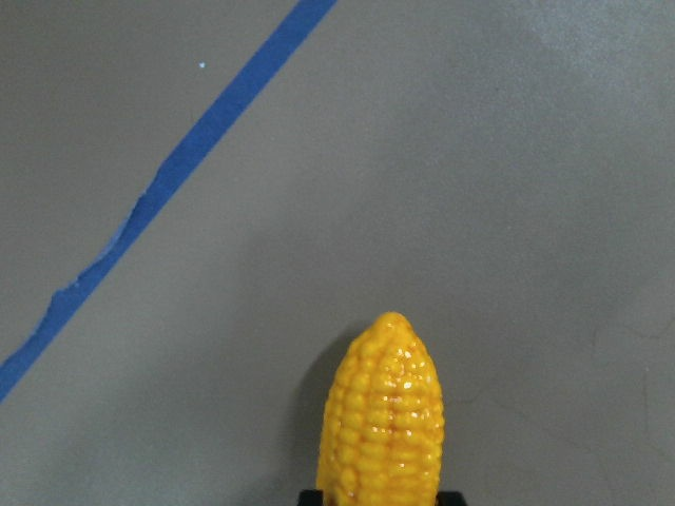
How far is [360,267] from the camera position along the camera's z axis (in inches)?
6.95

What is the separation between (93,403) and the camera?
17.7 cm

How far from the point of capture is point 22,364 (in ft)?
0.57

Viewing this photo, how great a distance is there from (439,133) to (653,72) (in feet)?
0.27

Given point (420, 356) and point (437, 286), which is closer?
point (420, 356)

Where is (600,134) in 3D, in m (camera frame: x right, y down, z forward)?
(0.095, -0.042, 0.176)

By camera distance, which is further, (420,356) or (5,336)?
(5,336)

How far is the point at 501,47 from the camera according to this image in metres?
0.17

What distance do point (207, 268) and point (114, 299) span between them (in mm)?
35

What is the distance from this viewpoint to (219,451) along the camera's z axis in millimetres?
179

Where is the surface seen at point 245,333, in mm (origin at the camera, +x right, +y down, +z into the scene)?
(-34, 30, 177)

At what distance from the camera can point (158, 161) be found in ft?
0.56

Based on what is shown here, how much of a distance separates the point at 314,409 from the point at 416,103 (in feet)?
0.38

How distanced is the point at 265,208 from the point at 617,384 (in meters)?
0.15

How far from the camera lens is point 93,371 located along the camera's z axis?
0.578 feet

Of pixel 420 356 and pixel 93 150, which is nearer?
pixel 420 356

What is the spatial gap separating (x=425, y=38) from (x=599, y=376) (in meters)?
0.14

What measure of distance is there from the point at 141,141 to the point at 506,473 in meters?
0.18

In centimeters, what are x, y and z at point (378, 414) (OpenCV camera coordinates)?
(1.1, 4.6, 13.7)

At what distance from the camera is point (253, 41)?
0.17m

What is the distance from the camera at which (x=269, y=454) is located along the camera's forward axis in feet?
0.59
